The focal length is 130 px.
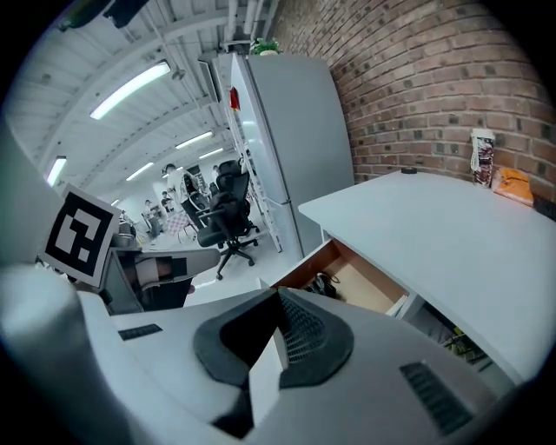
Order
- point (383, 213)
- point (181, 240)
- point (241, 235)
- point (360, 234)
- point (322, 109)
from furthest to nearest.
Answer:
point (181, 240)
point (241, 235)
point (322, 109)
point (383, 213)
point (360, 234)

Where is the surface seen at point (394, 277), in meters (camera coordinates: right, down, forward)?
(0.142, 0.064, 0.121)

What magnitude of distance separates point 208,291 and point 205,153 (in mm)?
4011

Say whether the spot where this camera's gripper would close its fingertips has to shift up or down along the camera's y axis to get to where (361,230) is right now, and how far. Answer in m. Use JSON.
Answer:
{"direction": "up", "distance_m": 0.042}

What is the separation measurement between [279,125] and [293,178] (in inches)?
10.52

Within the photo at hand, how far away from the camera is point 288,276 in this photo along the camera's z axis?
42.9 cm

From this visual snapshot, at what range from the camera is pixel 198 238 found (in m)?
1.238

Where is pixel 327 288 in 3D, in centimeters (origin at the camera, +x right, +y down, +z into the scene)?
(14.6, 18.7, 35.1)

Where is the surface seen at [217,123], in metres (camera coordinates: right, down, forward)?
(-1.786, -3.019, 3.177)

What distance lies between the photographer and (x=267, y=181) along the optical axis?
787 millimetres

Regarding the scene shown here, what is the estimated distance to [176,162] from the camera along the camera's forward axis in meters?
3.369

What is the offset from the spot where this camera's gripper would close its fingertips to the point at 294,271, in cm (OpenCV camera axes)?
(6.7, 10.6, 32.1)

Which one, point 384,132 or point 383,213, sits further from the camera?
point 384,132

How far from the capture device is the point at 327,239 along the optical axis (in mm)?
427

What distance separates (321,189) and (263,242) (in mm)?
1151

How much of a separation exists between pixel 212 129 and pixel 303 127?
4.128m

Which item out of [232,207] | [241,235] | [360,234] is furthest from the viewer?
[241,235]

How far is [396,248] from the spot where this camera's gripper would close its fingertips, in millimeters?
189

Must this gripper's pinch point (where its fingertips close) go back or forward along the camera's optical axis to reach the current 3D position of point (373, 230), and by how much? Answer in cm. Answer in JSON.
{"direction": "forward", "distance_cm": 9.6}

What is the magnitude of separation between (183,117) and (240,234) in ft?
10.823

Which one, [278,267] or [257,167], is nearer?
[257,167]

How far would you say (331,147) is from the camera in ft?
2.107

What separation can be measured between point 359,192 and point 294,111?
0.509m

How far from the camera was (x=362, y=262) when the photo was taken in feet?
0.987

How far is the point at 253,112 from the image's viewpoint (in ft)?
1.613

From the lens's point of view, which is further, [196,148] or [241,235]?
[196,148]

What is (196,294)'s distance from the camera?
1200 millimetres
